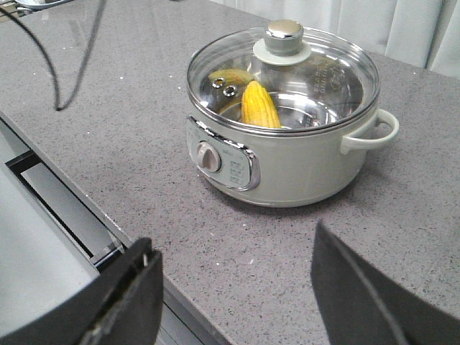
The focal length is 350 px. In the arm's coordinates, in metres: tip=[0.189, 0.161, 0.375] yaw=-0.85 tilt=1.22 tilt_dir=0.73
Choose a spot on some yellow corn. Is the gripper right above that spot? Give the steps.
Yellow corn: pixel (259, 106)
Where the gripper would land: below the picture
Error right in the picture ≈ 0.032 m
Error up in the picture ≈ 0.339 m
Picture right, in the arm's axes = (cos(yaw), sin(yaw)) = (cos(-0.85), sin(-0.85)) = (0.660, -0.751)
Picture up, in the arm's axes = (-sin(yaw), cos(yaw)) = (0.751, 0.660)
Move = error right · picture right + error up · picture up = 0.032 · (0.660, -0.751) + 0.339 · (0.751, 0.660) = (0.276, 0.200) m
New position = tip + move = (0.189, 0.161) + (0.276, 0.200) = (0.465, 0.361) m
Length of the move = √(0.276² + 0.200²) = 0.341 m
Lined up (within 0.02 m)? 0.341 ≥ 0.02, so no
